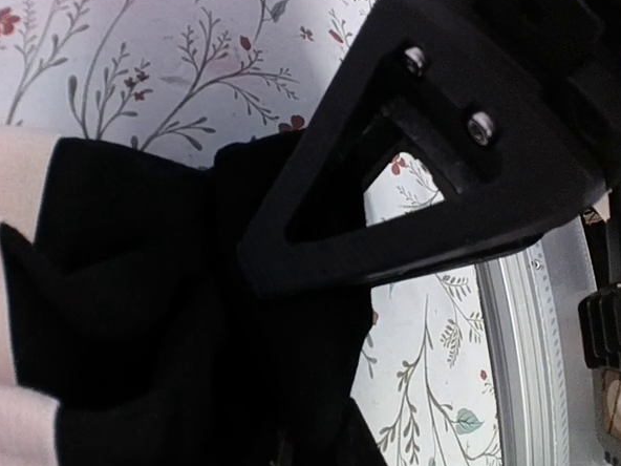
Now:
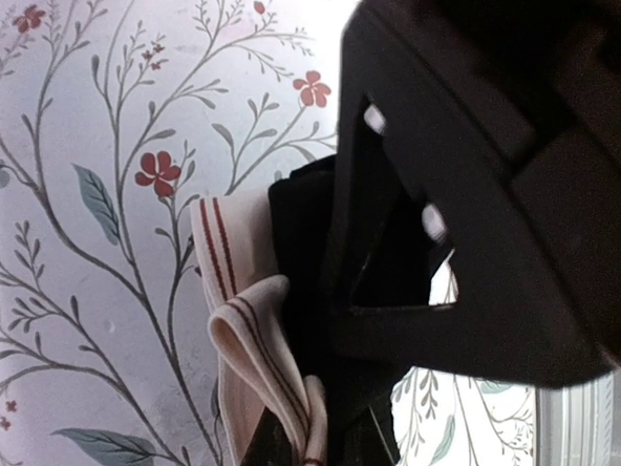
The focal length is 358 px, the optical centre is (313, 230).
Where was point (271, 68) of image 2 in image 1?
[257, 110]
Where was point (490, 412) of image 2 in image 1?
[465, 451]
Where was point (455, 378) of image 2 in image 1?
[434, 423]
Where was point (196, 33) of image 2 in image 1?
[182, 63]
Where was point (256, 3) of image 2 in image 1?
[242, 38]
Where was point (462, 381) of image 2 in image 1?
[439, 425]
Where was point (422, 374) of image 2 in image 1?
[405, 420]
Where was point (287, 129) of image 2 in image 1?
hidden
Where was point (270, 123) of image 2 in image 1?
hidden
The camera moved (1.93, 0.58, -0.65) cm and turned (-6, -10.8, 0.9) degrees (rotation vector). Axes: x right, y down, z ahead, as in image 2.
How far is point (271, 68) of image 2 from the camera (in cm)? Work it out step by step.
In image 1: (257, 110)
Lens distortion: too large to triangulate
Depth ≈ 13.5 cm
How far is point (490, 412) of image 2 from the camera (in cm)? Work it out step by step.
In image 1: (465, 451)
Lens distortion: too large to triangulate
Depth ≈ 15.6 cm
